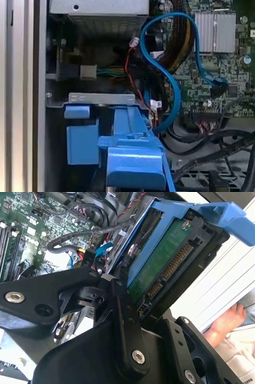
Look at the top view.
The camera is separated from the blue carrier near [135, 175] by 0.105 m.
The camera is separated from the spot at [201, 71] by 0.328 m.
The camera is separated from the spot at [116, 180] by 0.105 m.
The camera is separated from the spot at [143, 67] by 0.270 m.
